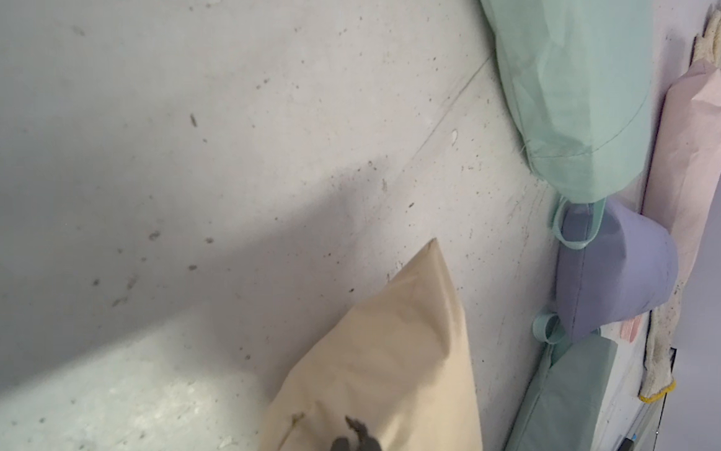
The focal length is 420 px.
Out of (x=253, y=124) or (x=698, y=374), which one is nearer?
(x=253, y=124)

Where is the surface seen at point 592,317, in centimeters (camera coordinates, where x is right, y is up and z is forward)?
(13.8, -5.1, 24.8)

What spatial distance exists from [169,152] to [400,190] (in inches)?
3.18

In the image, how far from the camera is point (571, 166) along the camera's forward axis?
0.619 ft

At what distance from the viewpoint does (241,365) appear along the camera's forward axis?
4.78 inches

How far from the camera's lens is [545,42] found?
0.144 metres

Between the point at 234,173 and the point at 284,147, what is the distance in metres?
0.016

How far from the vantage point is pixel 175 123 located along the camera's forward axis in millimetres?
95

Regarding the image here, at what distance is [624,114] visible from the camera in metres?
0.176

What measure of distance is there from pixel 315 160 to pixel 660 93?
0.354 m

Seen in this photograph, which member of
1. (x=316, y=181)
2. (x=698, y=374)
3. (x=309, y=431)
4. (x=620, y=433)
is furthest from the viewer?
(x=698, y=374)

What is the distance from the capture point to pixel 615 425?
0.501 meters

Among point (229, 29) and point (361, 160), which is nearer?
point (229, 29)

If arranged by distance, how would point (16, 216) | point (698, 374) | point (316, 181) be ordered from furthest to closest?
point (698, 374), point (316, 181), point (16, 216)

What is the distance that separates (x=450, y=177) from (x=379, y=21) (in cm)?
6.6

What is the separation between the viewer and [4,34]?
7.3 cm

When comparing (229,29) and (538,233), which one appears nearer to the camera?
(229,29)

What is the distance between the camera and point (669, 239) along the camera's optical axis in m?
0.328

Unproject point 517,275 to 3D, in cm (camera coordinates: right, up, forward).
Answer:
(8.8, -2.6, 23.5)

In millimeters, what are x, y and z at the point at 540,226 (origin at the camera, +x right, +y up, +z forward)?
(103, 0, 240)

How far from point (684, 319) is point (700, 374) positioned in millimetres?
88

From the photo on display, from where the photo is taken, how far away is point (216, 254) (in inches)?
4.29

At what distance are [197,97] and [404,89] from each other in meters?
0.071
